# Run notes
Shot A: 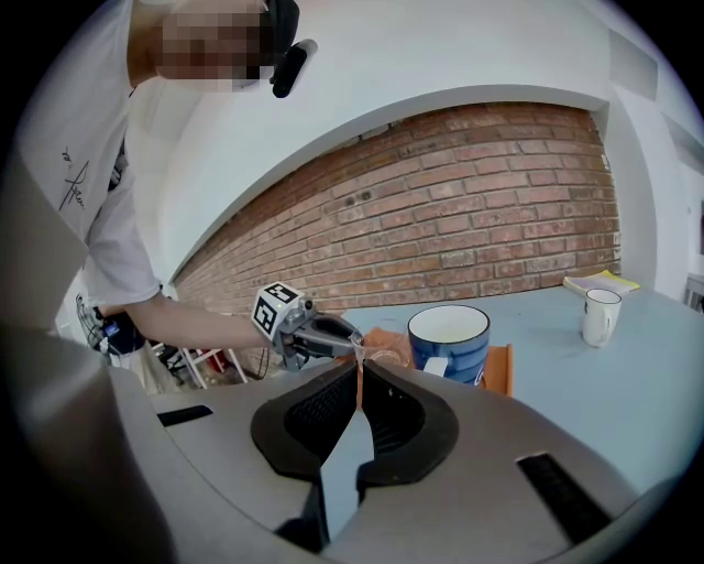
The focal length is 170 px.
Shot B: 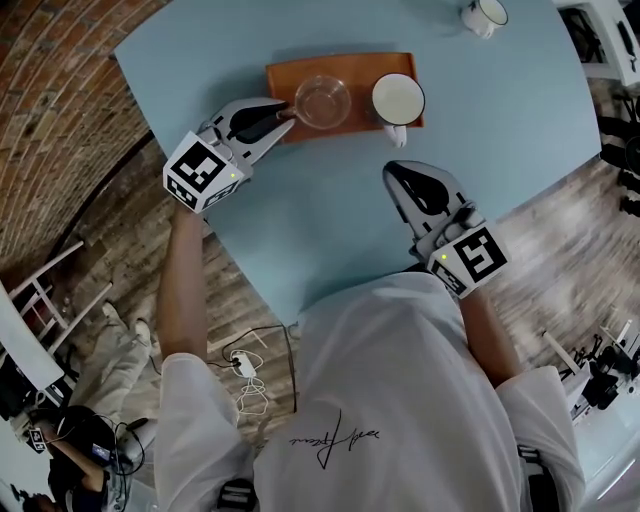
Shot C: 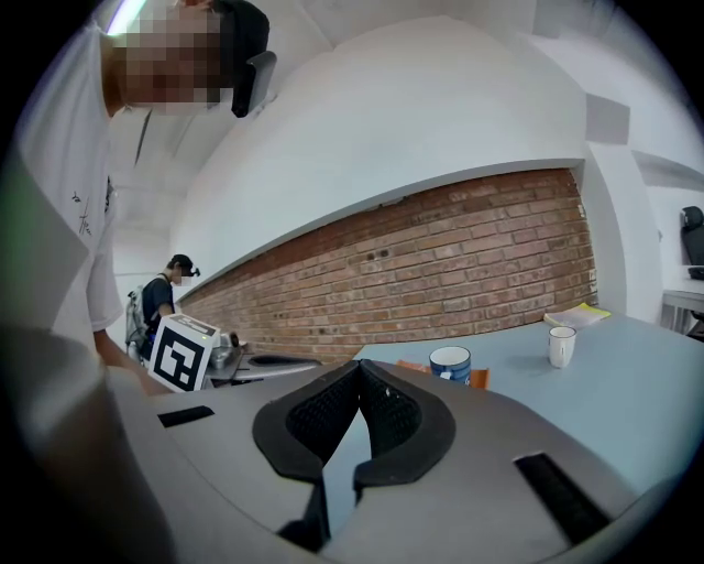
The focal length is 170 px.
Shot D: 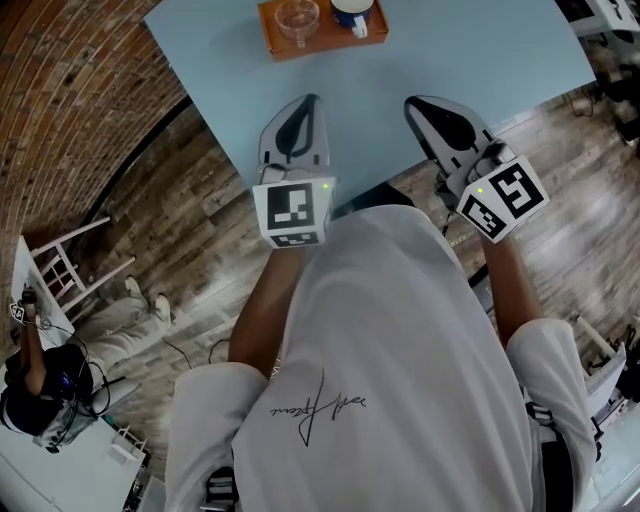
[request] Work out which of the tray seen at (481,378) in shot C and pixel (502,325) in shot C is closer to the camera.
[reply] tray seen at (481,378) in shot C
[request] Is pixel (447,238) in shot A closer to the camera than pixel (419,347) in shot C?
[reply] yep
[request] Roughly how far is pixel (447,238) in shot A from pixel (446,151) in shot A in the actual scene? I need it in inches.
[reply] 11.9
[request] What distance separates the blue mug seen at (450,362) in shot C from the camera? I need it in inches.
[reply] 10.4
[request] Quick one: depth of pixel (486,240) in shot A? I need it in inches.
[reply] 18.3
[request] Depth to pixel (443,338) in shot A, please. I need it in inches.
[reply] 5.3
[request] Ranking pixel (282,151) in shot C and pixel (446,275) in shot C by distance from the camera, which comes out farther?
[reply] pixel (282,151) in shot C
